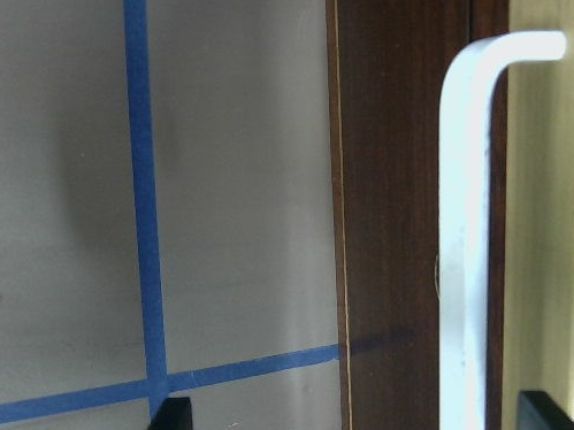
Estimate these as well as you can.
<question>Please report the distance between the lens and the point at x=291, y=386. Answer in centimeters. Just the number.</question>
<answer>31.1</answer>
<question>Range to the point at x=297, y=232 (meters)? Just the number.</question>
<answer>0.297</answer>
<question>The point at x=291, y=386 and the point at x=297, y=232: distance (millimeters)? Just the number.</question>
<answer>91</answer>
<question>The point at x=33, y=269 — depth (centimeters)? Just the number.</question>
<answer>25.4</answer>
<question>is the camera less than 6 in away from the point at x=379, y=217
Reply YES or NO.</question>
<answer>NO</answer>
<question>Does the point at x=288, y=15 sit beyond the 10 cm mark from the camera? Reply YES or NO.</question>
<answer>YES</answer>
